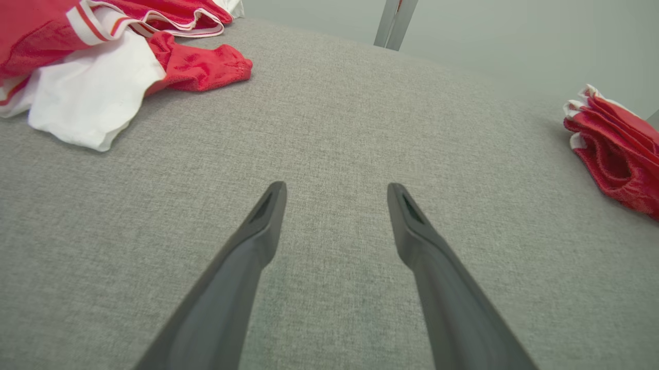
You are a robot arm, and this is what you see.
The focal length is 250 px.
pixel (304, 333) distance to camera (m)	0.121
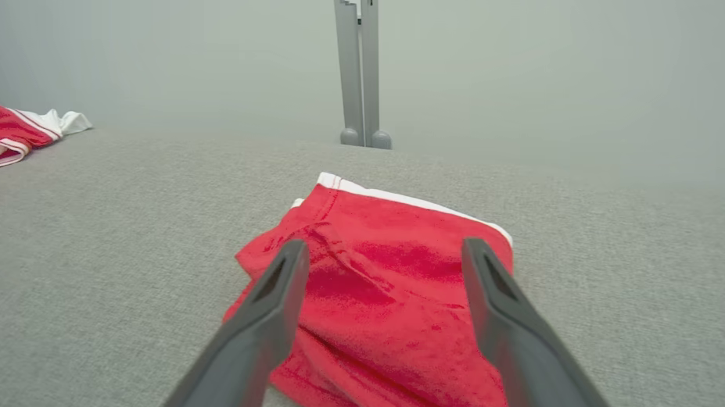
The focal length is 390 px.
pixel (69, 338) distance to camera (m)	0.245
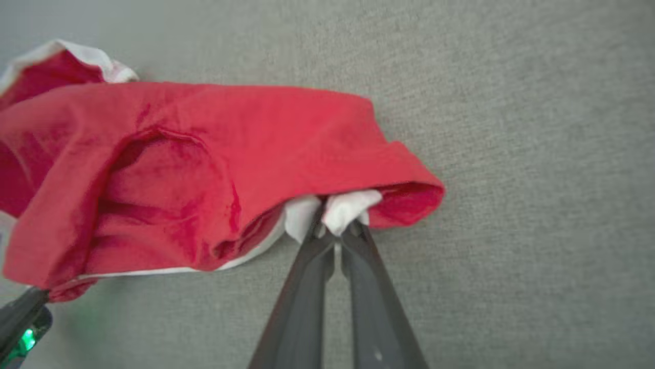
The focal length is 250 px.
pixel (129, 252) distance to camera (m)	0.140
